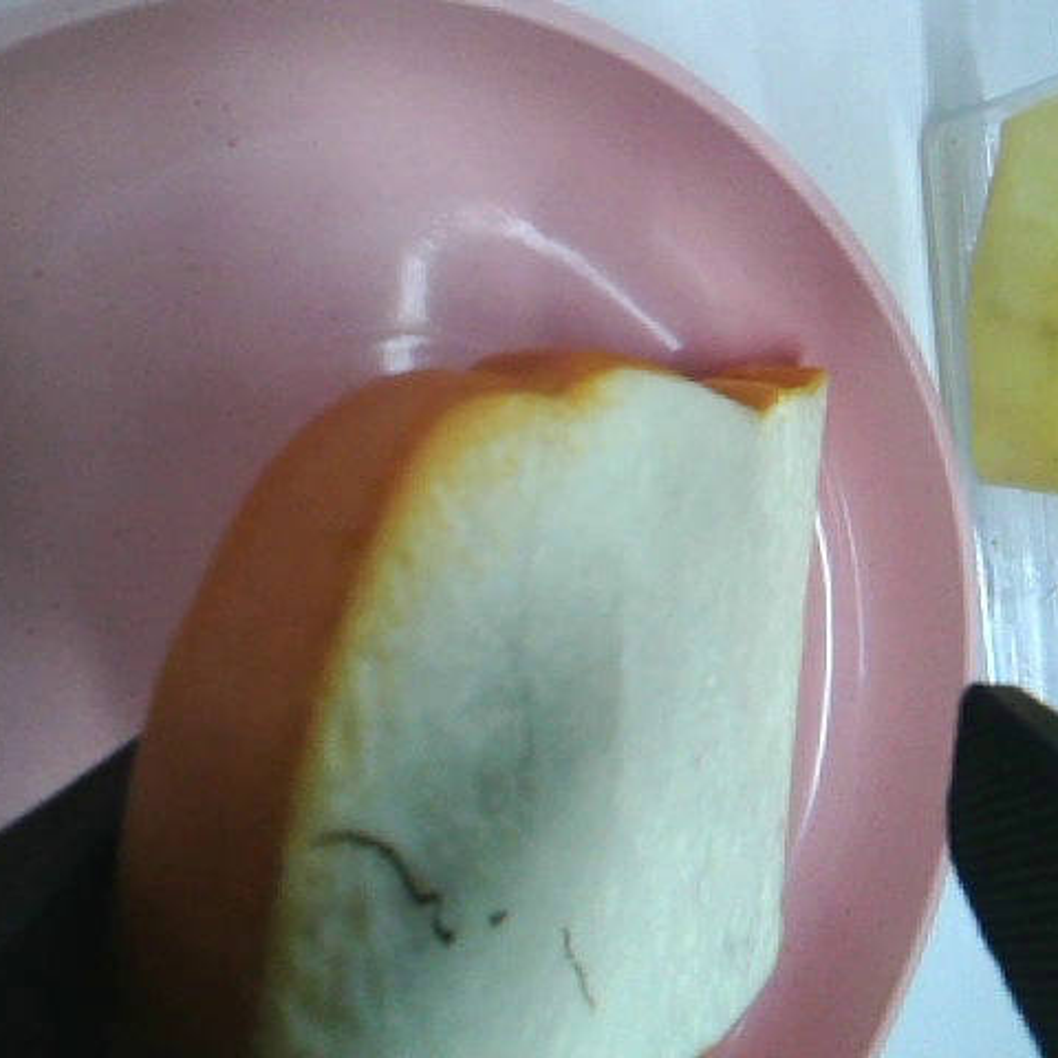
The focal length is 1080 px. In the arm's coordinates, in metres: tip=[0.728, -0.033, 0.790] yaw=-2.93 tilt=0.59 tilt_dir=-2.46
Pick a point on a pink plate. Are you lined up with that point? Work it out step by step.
Pink plate: pixel (188, 219)
Where the gripper would land: (408, 647)
Gap right in the picture ≈ -0.032 m
Gap up in the picture ≈ 0.062 m
Picture right, in the arm's axes = (cos(yaw), sin(yaw)) = (cos(-2.93), sin(-2.93)) = (-0.978, -0.210)
Picture up, in the arm's axes = (-sin(yaw), cos(yaw)) = (0.210, -0.978)
Move = gap right × picture right + gap up × picture up = -0.032 × (-0.978, -0.210) + 0.062 × (0.210, -0.978) = (0.044, -0.054) m
New position = tip + move = (0.728, -0.033) + (0.044, -0.054) = (0.772, -0.087) m
Length of the move = √(0.044² + (-0.054)²) = 0.070 m
Lined up (within 0.02 m)? 0.070 ≥ 0.02, so no
